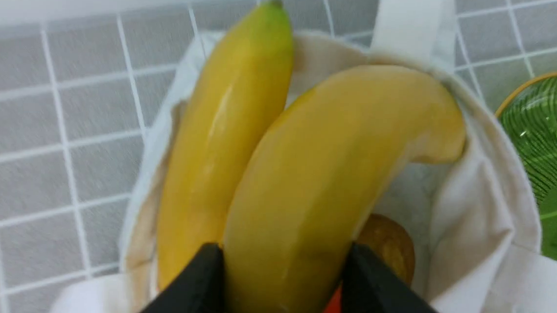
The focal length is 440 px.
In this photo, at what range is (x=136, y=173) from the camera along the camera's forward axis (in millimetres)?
293

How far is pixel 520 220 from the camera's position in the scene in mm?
214

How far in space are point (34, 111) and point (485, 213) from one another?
0.926 feet

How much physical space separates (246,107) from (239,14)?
190 mm

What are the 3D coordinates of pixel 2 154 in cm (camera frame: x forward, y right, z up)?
(28.7, -17.9, 0.1)

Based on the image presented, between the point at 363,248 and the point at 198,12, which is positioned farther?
the point at 198,12

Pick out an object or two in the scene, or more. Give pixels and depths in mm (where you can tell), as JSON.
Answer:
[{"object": "brown fruit", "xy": [386, 242]}, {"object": "straighter green-tipped banana", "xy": [215, 146]}, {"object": "bag", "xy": [475, 230], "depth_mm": 225}]

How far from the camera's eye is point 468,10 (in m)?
0.368

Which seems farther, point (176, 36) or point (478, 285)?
point (176, 36)

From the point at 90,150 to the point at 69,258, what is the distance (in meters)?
0.070

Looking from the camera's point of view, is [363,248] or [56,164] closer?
[363,248]

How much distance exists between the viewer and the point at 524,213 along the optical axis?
0.213m

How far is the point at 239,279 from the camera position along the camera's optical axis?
10.0 centimetres

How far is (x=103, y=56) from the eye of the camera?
31.3cm

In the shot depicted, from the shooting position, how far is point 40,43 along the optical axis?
0.309 metres

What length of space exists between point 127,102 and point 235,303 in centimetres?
23.5

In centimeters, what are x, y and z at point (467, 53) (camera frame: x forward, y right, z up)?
(35.7, 15.0, 8.2)

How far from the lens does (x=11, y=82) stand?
0.300 meters
